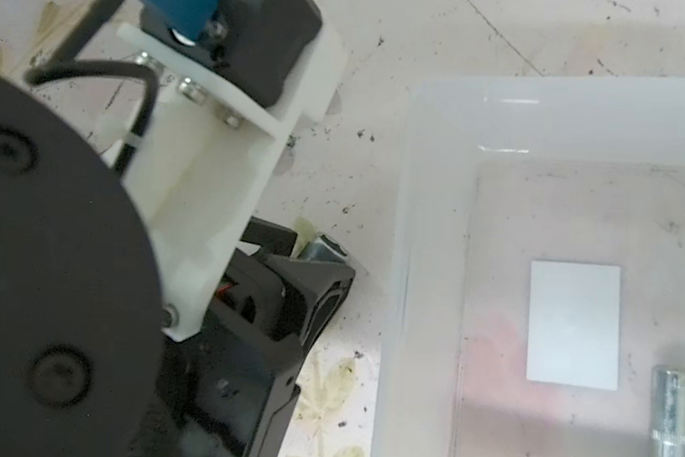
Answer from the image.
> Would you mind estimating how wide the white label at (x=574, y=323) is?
36 millimeters
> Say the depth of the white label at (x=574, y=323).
230 millimeters
